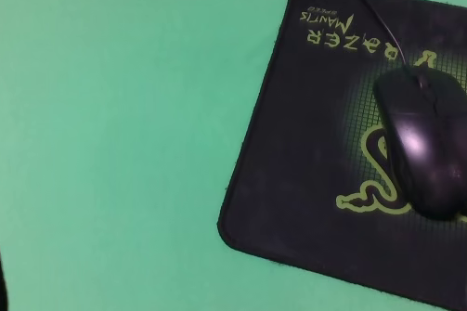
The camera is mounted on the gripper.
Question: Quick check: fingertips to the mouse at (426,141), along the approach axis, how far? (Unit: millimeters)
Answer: 225 mm ahead.

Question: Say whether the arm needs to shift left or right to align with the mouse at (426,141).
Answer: The mouse at (426,141)? right.

